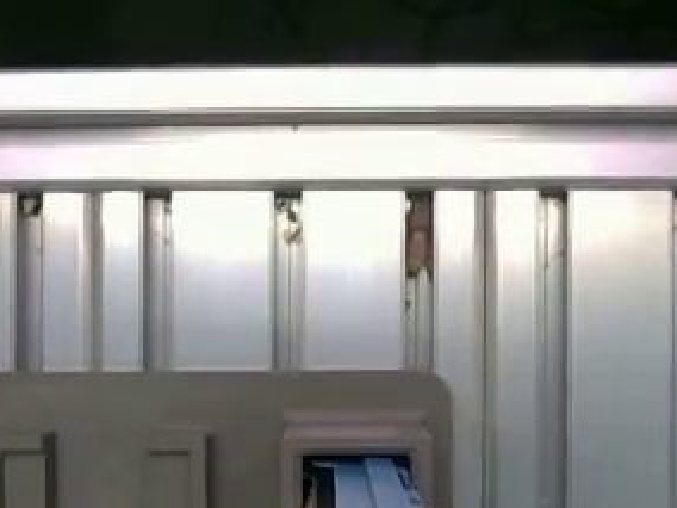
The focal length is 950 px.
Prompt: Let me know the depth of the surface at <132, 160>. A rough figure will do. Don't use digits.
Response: two hundred ninety-two millimetres

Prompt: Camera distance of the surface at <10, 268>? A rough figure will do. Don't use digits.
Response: two hundred eighty-nine millimetres

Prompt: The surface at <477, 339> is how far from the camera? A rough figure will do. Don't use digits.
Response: two hundred eighty-seven millimetres

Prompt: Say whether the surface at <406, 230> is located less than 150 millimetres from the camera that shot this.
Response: no

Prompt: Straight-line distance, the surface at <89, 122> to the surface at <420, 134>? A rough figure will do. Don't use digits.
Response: one hundred two millimetres

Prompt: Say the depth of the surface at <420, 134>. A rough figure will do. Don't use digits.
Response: two hundred ninety-one millimetres

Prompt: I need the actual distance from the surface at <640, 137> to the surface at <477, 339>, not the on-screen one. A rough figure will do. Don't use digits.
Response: seventy-eight millimetres

